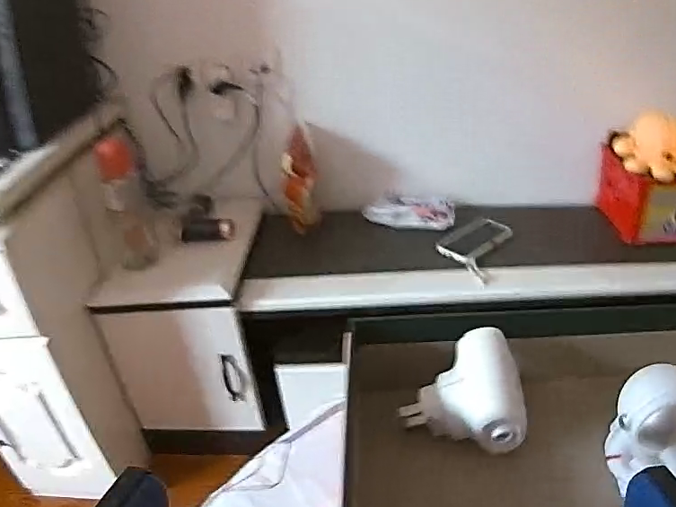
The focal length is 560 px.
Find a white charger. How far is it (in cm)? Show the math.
Position in the image: (477, 400)
Endpoints: (445, 371), (524, 438)
Size in pixels = √((524 − 445)² + (438 − 371)²) = 104 px
Real size ≈ 5.5 cm
Distance = focal length × real size ÷ size in pixels = 560 × 5.5 ÷ 104 = 29.6 cm
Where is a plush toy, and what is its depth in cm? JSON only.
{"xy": [662, 149], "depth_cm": 99.5}
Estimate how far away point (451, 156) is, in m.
1.185
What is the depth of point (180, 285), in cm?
94.9
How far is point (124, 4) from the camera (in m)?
0.934
